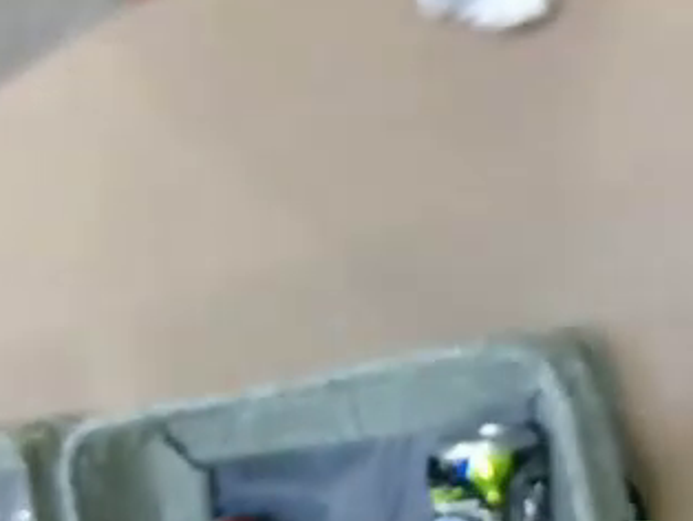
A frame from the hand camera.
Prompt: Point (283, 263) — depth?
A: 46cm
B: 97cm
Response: A

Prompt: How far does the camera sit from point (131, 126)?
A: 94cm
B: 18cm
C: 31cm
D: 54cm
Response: D

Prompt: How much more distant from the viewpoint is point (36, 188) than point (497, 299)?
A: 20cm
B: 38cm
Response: A

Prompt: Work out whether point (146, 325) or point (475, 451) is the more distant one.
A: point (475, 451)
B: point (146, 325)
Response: B

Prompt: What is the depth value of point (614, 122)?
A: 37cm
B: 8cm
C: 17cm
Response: A

